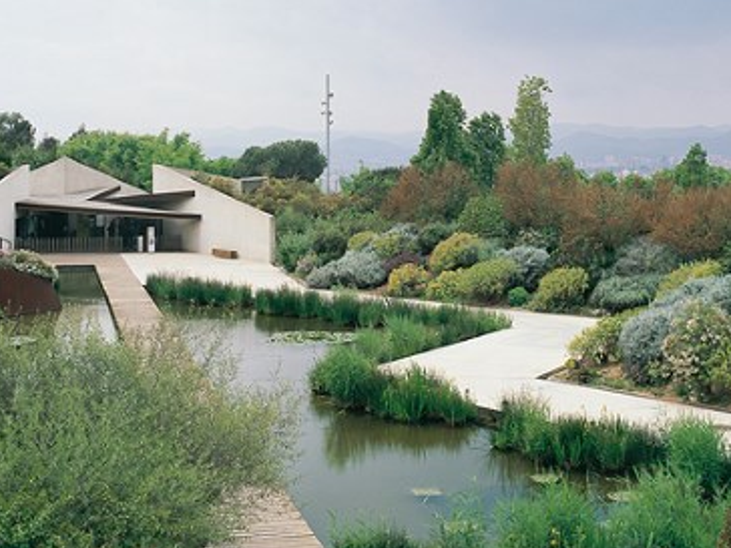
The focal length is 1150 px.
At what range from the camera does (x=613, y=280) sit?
22.8 metres

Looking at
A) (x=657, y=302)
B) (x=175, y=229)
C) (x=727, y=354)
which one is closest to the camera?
(x=727, y=354)

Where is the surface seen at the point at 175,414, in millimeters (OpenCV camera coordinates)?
(-1211, 900, 7354)

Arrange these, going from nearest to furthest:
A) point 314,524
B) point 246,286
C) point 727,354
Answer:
point 314,524 → point 727,354 → point 246,286

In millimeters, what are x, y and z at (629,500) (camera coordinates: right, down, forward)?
(1959, 1683, 8473)

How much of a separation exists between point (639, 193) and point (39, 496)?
88.6ft

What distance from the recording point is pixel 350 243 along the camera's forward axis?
3273 centimetres

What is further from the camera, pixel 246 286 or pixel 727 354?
pixel 246 286

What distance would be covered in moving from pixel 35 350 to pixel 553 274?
16.7m

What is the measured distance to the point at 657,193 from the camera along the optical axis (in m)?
26.6

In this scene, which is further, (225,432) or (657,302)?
(657,302)

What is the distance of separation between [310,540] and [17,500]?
10.9ft

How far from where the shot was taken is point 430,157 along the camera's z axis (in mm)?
45083

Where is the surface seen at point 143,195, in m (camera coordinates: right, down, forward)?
(-8.61, -3.04, 44.73)

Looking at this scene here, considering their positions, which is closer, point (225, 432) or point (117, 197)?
point (225, 432)

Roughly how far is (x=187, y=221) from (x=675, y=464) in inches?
1377

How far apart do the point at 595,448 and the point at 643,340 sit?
15.4 ft

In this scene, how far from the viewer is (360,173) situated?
163 ft

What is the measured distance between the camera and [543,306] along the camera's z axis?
23495 mm

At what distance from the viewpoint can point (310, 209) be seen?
41950 mm

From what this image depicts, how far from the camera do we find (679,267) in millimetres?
21544

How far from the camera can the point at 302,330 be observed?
21514 millimetres

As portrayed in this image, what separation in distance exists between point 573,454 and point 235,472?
14.7 ft
